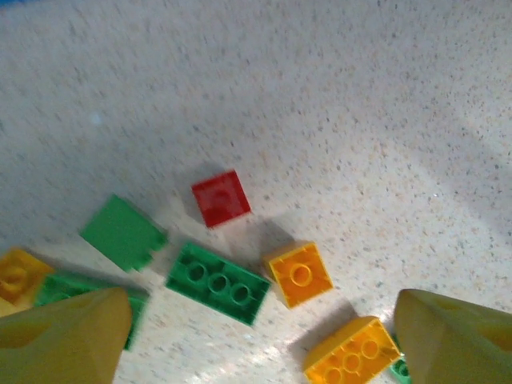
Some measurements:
Scanning upward from the bottom edge of the image, which of the square orange lego near (24, 272) or the red lego near (219, 195) do you hit last? Answer: The red lego.
To switch this shot from landscape to portrait, suppose you rotate it a quarter turn to the left, counterclockwise. Would the square orange lego near (24, 272) then sit above or below the red lego near (219, 195)? Answer: Below.
Pulling a string tight with the red lego near (219, 195) as the anchor and the square orange lego near (24, 272) as the far end, which way does it stretch in the image, left or right? Answer: Left.
